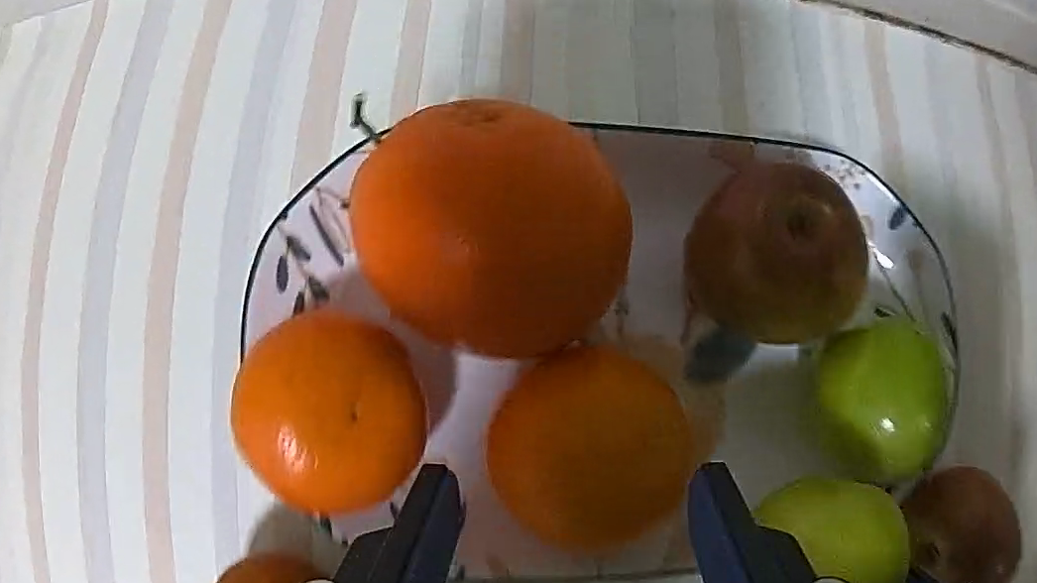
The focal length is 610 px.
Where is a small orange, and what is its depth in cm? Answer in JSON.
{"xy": [587, 443], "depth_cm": 16.6}
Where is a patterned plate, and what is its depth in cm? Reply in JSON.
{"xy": [752, 416], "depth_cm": 22.3}
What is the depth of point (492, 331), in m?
0.163
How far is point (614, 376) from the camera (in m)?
0.175
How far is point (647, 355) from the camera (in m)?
0.221
